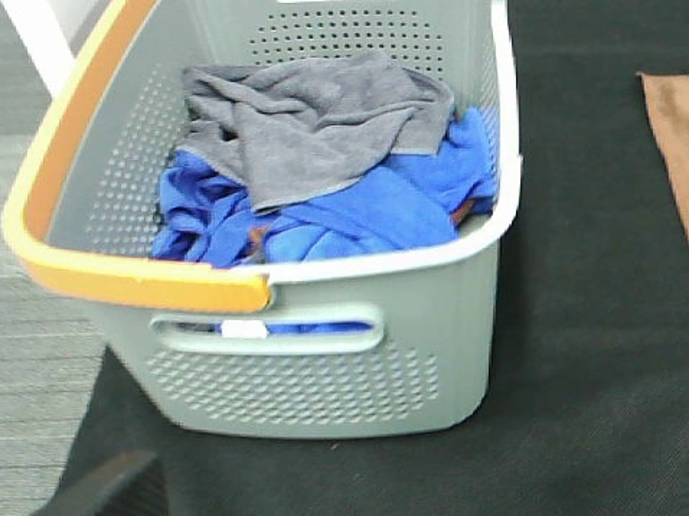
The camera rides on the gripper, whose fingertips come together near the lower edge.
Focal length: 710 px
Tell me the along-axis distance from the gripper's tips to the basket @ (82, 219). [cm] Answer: 32.0 cm.
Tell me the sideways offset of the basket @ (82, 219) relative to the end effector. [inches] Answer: Left by 7.8 in.
